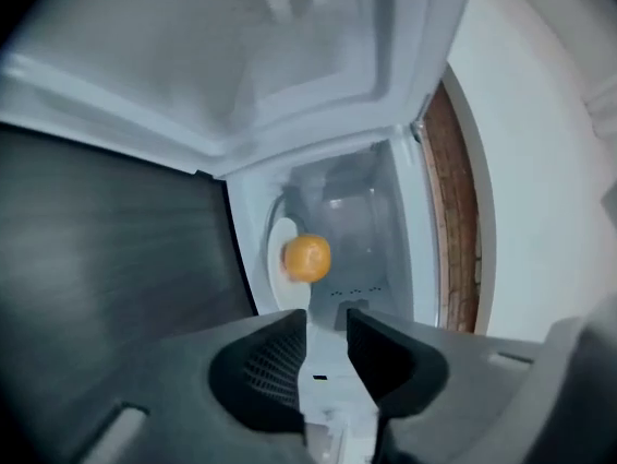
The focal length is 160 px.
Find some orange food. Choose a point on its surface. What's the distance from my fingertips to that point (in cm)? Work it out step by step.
Where the fingertips would meet: at (341, 308), depth ~ 11.0 cm
Orange food: at (306, 252), depth ~ 21.3 cm
Forward = object depth - fingertip depth = 21.3 - 11.0 = 10.3 cm
Right of the fingertips ~ -3.9 cm
Down from the fingertips ~ -2.7 cm
Total distance = sqrt(forward**2 + right**2 + down**2) = sqrt(10.3**2 + (-3.9)**2 + (-2.7)**2) = 11.3 cm
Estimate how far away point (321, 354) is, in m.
0.228
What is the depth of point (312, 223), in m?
0.430
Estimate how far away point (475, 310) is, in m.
0.598
